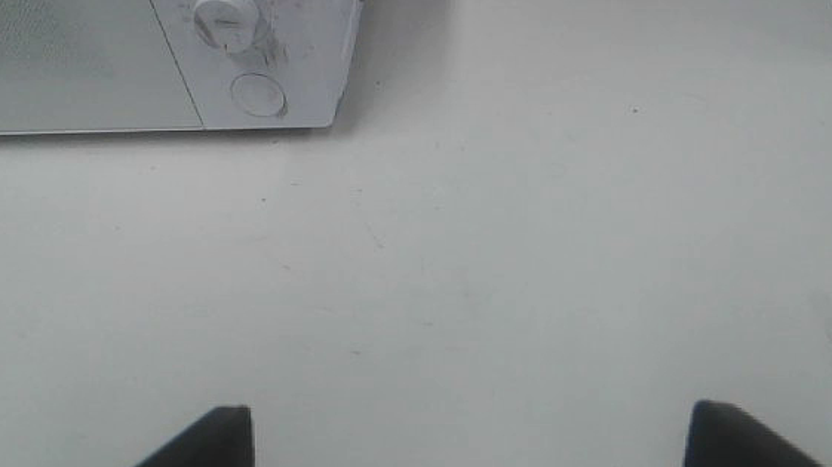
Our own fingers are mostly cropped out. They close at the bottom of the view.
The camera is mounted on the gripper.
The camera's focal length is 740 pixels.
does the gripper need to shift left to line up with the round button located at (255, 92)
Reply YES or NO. YES.
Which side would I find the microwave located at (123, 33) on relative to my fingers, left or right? That's left.
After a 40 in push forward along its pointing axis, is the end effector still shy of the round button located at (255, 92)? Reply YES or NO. NO.
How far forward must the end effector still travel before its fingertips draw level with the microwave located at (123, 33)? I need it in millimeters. Something like 395 mm.
